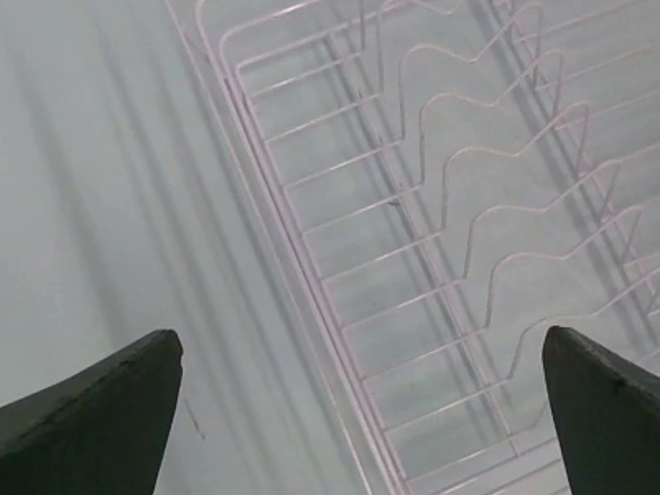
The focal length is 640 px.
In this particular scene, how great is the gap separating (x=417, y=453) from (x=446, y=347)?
2.34 inches

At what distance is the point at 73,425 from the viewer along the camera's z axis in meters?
0.10

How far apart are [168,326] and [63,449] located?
26.9 cm

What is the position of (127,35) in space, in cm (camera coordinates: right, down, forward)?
(-12.0, -12.6, 39.1)

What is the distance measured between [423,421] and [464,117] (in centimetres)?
17.7

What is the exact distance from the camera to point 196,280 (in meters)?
0.36

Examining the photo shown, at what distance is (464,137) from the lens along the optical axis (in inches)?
14.71

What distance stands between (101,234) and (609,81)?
312mm

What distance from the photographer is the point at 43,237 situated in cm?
36.9

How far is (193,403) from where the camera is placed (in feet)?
1.15

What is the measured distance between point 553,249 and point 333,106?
0.500 ft

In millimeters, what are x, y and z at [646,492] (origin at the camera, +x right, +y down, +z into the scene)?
(47, 37, 91)

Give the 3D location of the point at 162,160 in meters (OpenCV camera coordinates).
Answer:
(-0.096, -0.049, 0.375)

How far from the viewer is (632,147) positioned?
0.37 metres

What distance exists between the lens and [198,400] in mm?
350

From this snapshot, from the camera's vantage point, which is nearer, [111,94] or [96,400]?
[96,400]

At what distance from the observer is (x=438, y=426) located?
1.131 feet

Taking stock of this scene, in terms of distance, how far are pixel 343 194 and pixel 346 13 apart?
0.371 feet

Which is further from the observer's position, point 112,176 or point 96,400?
point 112,176

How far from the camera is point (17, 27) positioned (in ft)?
1.29
